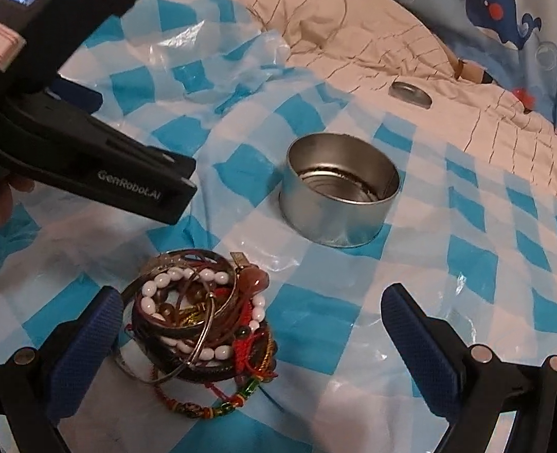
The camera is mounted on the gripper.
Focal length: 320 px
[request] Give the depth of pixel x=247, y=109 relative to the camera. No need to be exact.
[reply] 0.33 meters
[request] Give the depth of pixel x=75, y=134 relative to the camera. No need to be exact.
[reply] 0.08 meters
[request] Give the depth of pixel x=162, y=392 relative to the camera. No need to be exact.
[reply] 0.14 meters
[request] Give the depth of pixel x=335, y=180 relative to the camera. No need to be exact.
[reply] 0.31 meters
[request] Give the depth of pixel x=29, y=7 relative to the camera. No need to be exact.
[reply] 0.05 meters
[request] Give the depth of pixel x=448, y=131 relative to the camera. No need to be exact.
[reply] 0.53 meters
